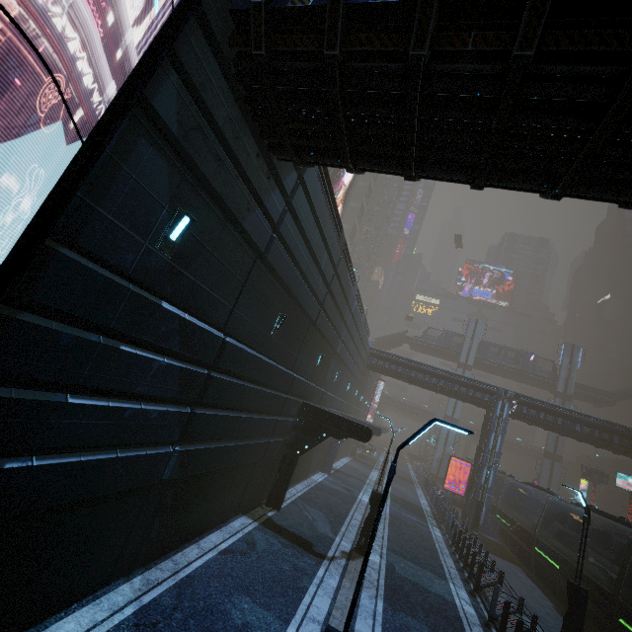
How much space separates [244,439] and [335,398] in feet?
41.7

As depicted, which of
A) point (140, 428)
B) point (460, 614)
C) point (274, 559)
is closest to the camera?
point (140, 428)

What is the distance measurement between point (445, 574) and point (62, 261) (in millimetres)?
19051

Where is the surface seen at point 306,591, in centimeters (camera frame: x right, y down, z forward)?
(-28, 819, 941)

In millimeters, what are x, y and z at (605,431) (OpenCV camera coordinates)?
(24162, 9591, 26344)

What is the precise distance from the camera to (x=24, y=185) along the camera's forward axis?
12.2ft

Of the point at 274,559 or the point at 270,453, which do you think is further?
the point at 270,453

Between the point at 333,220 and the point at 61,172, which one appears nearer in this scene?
the point at 61,172

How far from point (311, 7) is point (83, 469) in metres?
8.25

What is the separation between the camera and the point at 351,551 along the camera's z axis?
13.3 m

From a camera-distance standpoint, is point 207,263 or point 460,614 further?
point 460,614

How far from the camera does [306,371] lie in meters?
15.6

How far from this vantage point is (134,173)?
16.1ft

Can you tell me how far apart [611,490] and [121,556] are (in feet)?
237

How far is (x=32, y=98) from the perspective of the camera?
11.7ft

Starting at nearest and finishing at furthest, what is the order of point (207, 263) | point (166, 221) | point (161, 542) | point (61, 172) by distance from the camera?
point (61, 172) < point (166, 221) < point (207, 263) < point (161, 542)

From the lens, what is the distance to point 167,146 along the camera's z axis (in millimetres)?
5285

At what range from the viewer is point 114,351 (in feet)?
17.0

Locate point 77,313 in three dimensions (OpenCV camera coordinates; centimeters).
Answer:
(-337, -3, 447)

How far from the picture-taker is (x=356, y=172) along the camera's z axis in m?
7.18

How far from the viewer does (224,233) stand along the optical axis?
284 inches

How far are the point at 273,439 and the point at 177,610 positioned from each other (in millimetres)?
6647

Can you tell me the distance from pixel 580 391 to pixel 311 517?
52733 millimetres
